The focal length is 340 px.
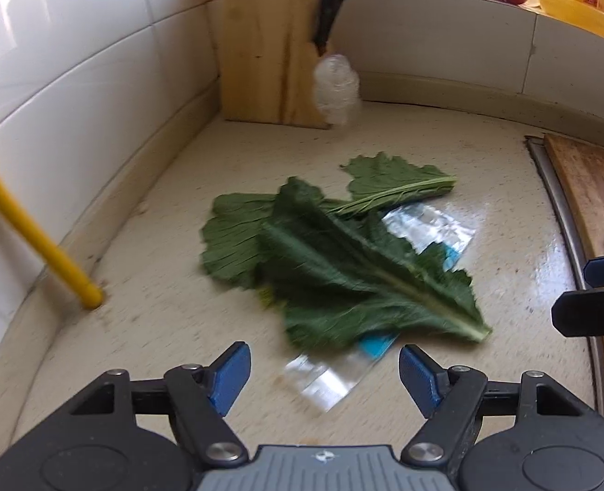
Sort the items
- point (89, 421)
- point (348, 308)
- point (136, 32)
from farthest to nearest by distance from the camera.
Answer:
point (136, 32)
point (348, 308)
point (89, 421)

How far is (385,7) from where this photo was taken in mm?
349

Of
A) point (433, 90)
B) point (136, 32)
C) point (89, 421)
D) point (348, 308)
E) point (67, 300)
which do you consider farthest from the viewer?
point (433, 90)

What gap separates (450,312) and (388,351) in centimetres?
4.9

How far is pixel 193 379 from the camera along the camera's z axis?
3.44 inches

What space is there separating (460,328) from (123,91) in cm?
37.9

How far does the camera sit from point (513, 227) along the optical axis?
0.262m

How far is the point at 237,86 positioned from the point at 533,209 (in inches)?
14.28

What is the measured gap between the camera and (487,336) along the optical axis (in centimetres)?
20.0

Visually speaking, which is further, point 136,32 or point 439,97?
point 439,97

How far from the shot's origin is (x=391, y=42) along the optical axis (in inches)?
15.03

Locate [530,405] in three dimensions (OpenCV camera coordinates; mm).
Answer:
(56, 39, 64)

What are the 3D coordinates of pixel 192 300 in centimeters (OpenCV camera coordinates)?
(-8.3, 4.1, 24.9)

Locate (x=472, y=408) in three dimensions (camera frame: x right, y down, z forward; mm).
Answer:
(40, 39, 68)

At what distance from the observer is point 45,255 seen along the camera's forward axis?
21.4 centimetres

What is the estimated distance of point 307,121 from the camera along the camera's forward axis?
0.395m

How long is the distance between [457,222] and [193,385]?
0.825 feet

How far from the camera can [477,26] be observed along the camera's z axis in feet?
1.072

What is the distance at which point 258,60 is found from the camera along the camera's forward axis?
1.166 feet

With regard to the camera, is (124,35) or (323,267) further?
(124,35)

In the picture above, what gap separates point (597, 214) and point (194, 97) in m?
0.494

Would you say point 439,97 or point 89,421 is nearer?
point 89,421

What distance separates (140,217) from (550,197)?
1.381 feet
